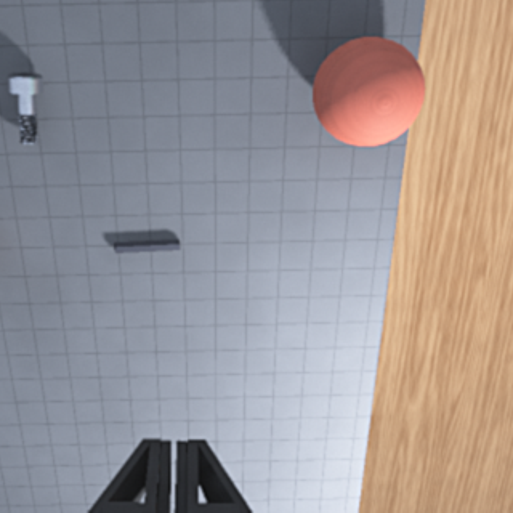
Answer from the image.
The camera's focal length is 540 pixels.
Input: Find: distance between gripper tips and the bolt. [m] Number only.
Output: 0.288
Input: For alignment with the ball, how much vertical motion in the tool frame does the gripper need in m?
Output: up by 0.038
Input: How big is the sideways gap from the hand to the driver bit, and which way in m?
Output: left by 0.030
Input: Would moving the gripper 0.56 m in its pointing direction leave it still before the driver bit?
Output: no
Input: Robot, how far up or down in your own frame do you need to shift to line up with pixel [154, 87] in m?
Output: up by 0.030
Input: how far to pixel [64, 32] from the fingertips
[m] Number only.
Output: 0.303
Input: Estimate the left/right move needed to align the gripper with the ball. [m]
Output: right by 0.104
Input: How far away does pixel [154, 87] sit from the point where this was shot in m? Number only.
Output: 0.370
